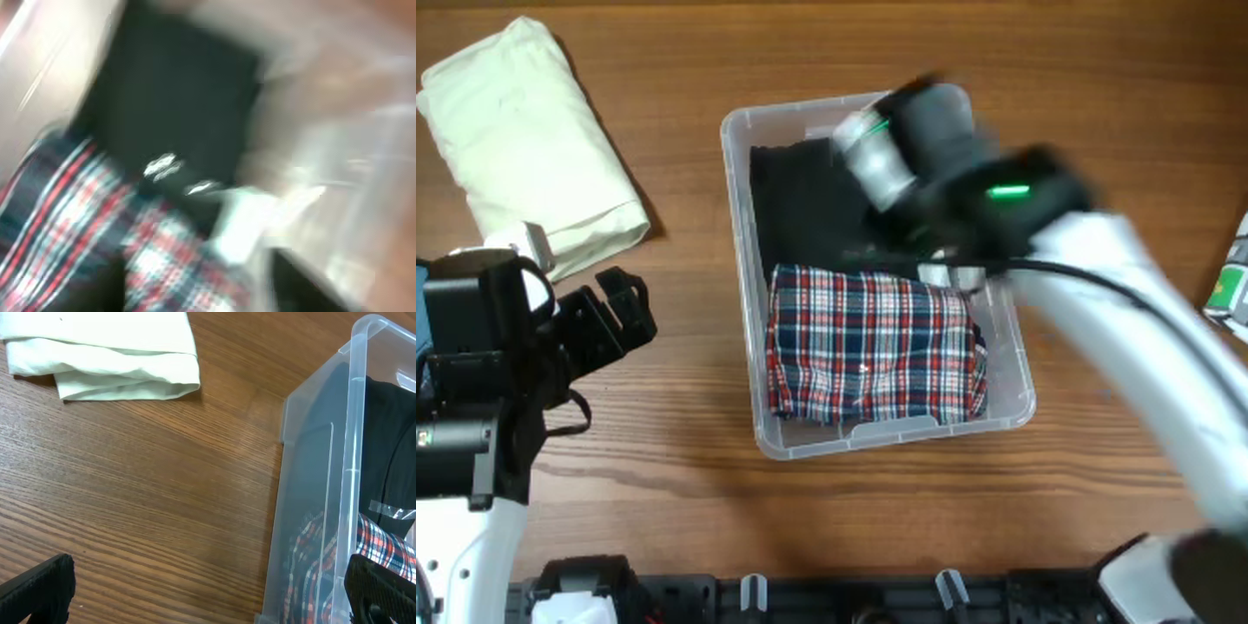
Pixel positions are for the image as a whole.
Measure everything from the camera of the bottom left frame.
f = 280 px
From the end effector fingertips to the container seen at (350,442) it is 17.4 centimeters.
